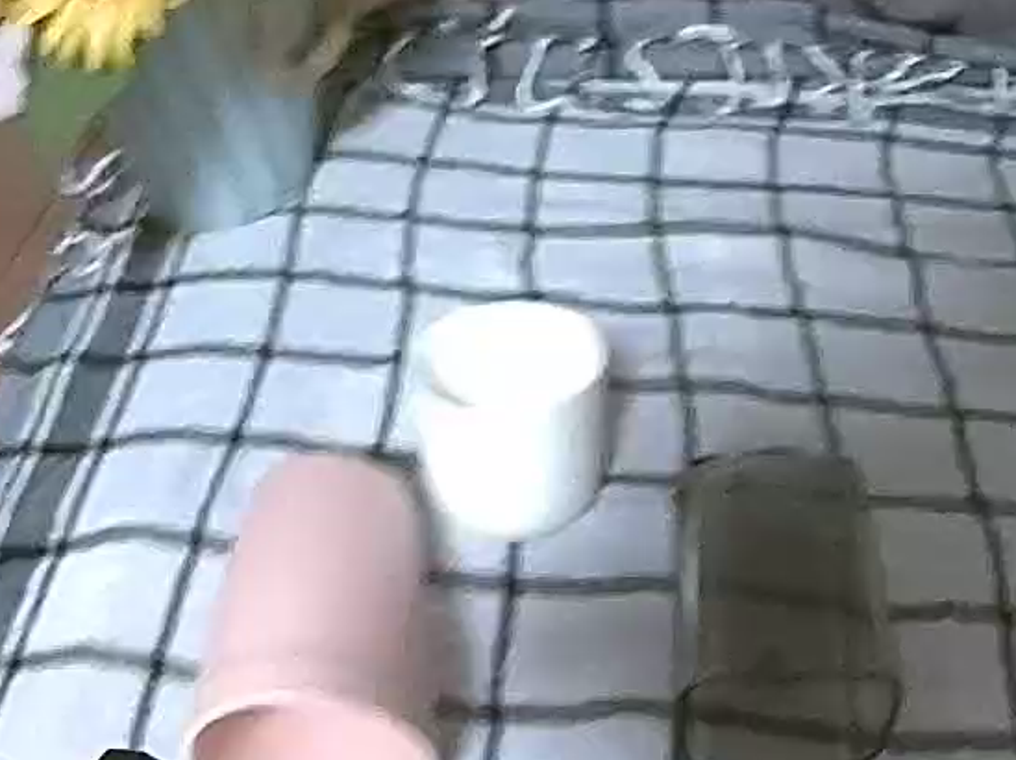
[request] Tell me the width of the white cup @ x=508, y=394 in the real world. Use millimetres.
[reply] Something like 64 mm.
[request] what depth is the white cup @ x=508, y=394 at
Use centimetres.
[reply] Roughly 39.5 cm from the viewpoint.
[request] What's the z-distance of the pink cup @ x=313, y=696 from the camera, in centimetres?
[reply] Depth: 28.3 cm.
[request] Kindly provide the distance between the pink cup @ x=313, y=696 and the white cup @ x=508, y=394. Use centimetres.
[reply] Best guess: 14.4 cm.
